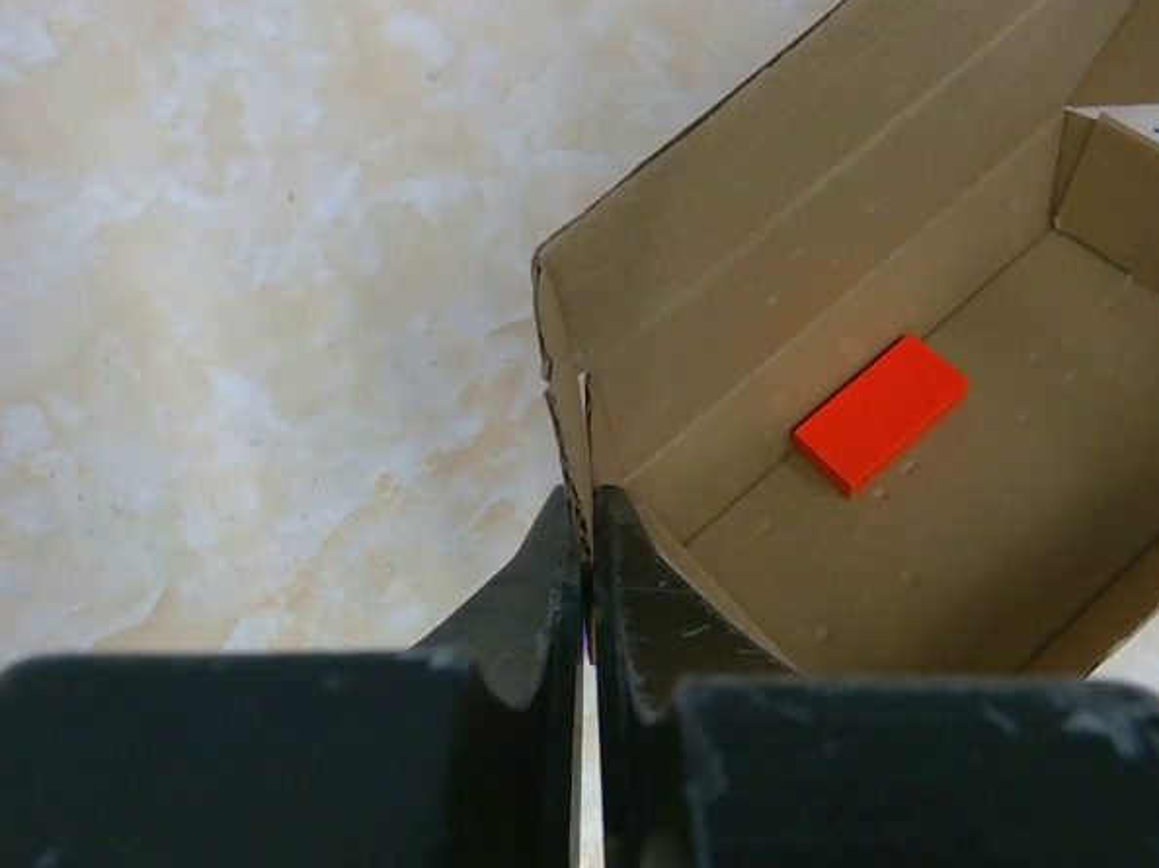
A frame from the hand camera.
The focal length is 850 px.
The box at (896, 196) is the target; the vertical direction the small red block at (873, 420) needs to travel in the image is up.
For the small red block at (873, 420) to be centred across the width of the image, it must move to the left.
